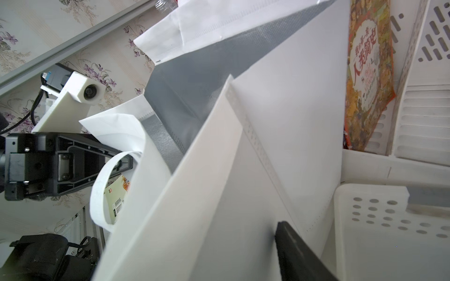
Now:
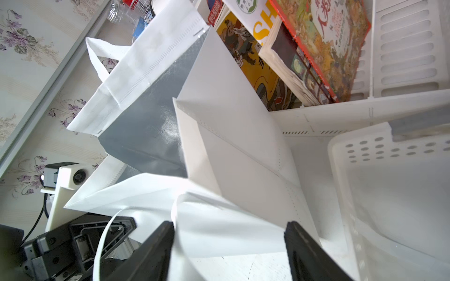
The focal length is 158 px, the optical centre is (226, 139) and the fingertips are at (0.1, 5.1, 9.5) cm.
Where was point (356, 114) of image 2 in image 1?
[372, 168]
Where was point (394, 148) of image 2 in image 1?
[405, 219]
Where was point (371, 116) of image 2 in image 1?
[386, 176]
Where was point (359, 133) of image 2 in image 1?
[373, 189]
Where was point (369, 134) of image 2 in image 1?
[383, 193]
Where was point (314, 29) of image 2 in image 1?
[348, 73]
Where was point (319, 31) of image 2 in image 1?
[352, 76]
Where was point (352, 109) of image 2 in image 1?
[369, 162]
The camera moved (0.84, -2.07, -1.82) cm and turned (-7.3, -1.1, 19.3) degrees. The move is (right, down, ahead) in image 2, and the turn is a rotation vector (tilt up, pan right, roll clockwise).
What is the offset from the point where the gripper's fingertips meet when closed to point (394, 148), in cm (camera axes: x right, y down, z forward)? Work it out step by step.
In image 1: (405, 219)
Lens distortion: small
Without the rotation = (405, 219) rotated by (7.3, 1.1, -19.3) degrees = (419, 135)
Shift in x = 419 − 394 = 25 px
Pixels from centre = 419 − 226 = 193 px
Depth = (focal length × move right − pixels from centre × move ahead) ÷ shift = (158 × 0.84 − 193 × (-1.82)) ÷ 25 = (132.72 − (-351.26)) ÷ 25 = 483.98 ÷ 25 = 19.4 cm
Right of the camera ≈ 20.8 cm
Down from the camera ≈ 1.0 cm
From the fingertips = (right, down, depth) − fingertips = (20.8, 1.0, 19.4) − (0.1, 5.1, 9.5) = (20.7, -4.1, 9.9) cm
Is that point where the fingertips would close? no
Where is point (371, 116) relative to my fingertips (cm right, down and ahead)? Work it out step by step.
In image 1: (386, 176)
Lens distortion: small
Without the rotation = (386, 176) rotated by (7.3, 1.1, -19.3) degrees = (392, 100)
Shift in x = 392 − 371 = 21 px
Pixels from centre = 392 − 226 = 166 px
Depth = (focal length × move right − pixels from centre × move ahead) ÷ shift = (158 × 0.84 − 166 × (-1.82)) ÷ 21 = (132.72 − (-302.12)) ÷ 21 = 434.84 ÷ 21 = 20.7 cm
Right of the camera = (x − centre x) × depth ÷ focal length = (371 − 226) × 20.7 ÷ 158 = 19.0 cm
Down from the camera = (y − centre y) × depth ÷ focal length = (116 − 139) × 20.7 ÷ 158 = -3.0 cm
From the fingertips = (right, down, depth) − fingertips = (19.0, -3.0, 20.7) − (0.1, 5.1, 9.5) = (18.9, -8.1, 11.2) cm
Is that point where the fingertips would close? no
